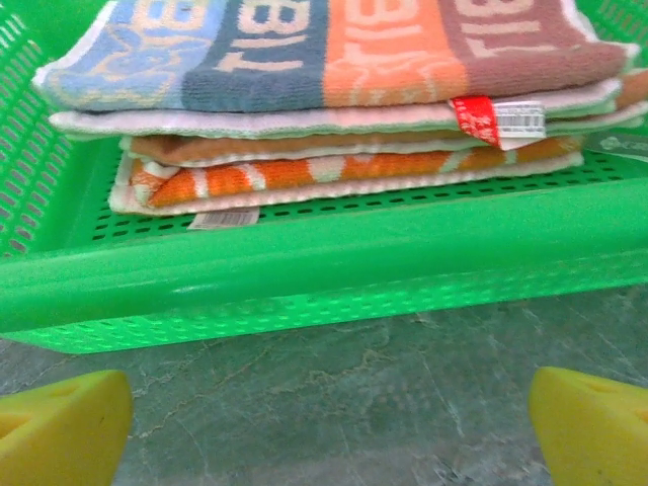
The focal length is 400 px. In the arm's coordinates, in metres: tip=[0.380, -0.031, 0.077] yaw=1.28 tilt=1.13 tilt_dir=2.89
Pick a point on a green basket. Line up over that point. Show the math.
Green basket: at (305, 273)
Going straight down, the gripper lands at: (341, 443)
Error right in the image ≈ -0.002 m
Error up in the image ≈ 0.010 m
Image right, in the arm's axes = (cos(yaw), sin(yaw)) = (cos(1.28), sin(1.28)) = (0.287, 0.958)
Image up, in the arm's axes = (-sin(yaw), cos(yaw)) = (-0.958, 0.287)
Move = error right × image right + error up × image up = -0.002 × (0.287, 0.958) + 0.010 × (-0.958, 0.287) = (-0.010, 0.001) m
Target = tip + move = (0.380, -0.031) + (-0.010, 0.001) = (0.370, -0.030) m
Length of the move = √((-0.010)² + 0.001²) = 0.010 m
Lined up before moving (within 0.02 m)? 0.010 < 0.02, so yes
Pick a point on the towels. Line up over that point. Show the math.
Towels: at (324, 100)
Going straight down, the gripper lands at: (341, 443)
Error right in the image ≈ -0.003 m
Error up in the image ≈ 0.124 m
Image right, in the arm's axes = (cos(yaw), sin(yaw)) = (cos(1.28), sin(1.28)) = (0.287, 0.958)
Image up, in the arm's axes = (-sin(yaw), cos(yaw)) = (-0.958, 0.287)
Move = error right × image right + error up × image up = -0.003 × (0.287, 0.958) + 0.124 × (-0.958, 0.287) = (-0.120, 0.033) m
Target = tip + move = (0.380, -0.031) + (-0.120, 0.033) = (0.260, 0.002) m
Length of the move = √((-0.120)² + 0.033²) = 0.124 m
Lined up before moving (within 0.02 m)? 0.124 ≥ 0.02, so no
